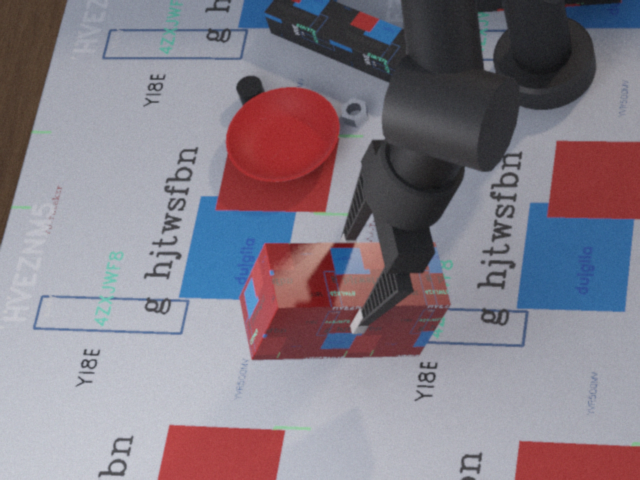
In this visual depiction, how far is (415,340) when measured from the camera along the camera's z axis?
6.982ft

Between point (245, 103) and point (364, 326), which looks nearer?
point (364, 326)

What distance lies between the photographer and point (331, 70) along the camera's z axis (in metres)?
2.451

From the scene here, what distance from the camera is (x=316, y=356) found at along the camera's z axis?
211.8 centimetres

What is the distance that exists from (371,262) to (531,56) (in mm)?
359

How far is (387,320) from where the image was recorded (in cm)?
208.5

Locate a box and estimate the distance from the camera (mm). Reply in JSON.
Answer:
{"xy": [327, 300], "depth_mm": 2047}

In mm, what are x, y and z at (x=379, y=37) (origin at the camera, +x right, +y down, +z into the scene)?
(63, -213, 2413)

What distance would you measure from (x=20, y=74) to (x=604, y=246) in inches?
57.58

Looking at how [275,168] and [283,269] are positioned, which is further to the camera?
[275,168]

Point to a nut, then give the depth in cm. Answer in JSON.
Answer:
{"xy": [354, 107], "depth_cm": 241.0}

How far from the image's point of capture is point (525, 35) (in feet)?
7.539

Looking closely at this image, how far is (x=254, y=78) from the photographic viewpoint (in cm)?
243.4

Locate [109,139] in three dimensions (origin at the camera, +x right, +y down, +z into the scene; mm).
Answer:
(-226, -108, 2459)

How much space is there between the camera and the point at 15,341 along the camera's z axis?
7.671ft

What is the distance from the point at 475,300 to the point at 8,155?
132.5 cm

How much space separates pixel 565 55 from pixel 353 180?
252mm

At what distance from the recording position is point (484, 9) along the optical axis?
8.031ft

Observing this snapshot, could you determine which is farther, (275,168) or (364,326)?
(275,168)
